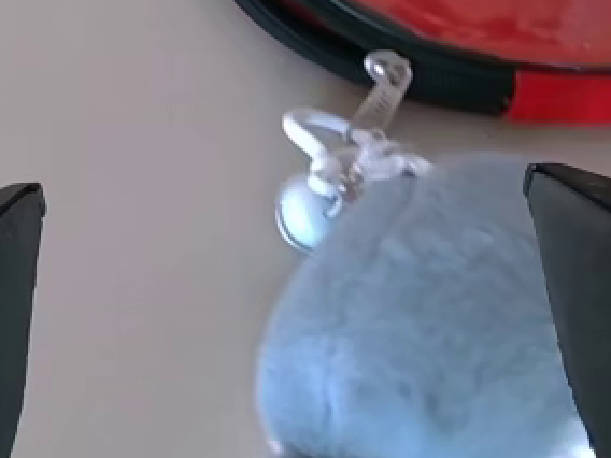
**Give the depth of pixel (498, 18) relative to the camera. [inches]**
10.7

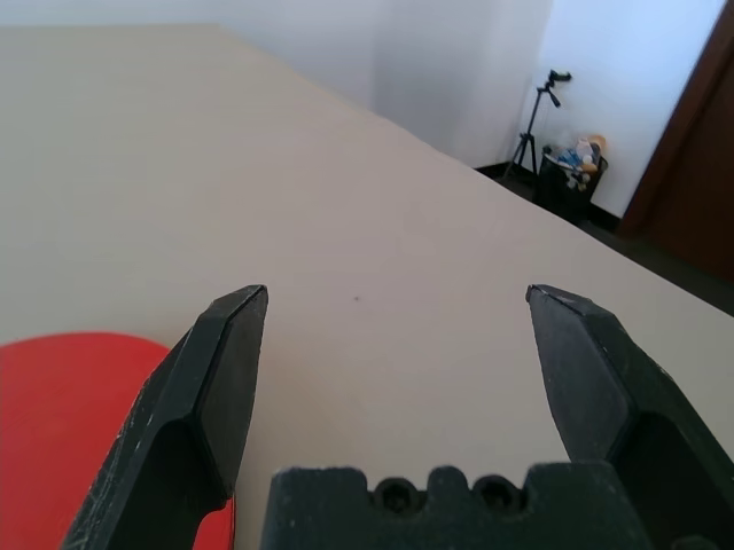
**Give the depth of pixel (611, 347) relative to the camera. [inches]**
3.4

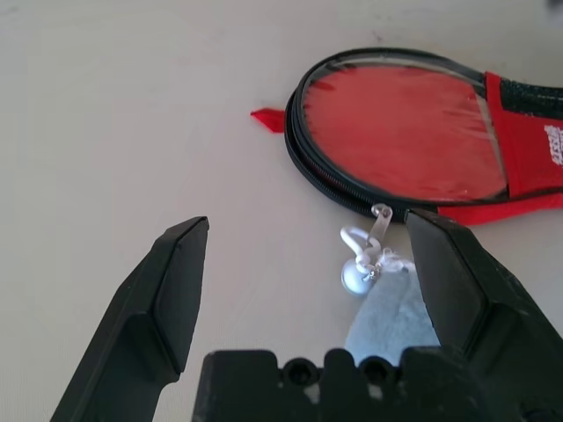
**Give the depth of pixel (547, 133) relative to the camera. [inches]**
10.6

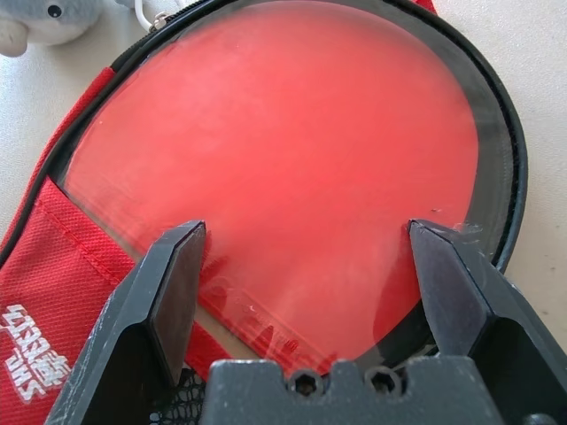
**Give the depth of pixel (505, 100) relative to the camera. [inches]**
5.3

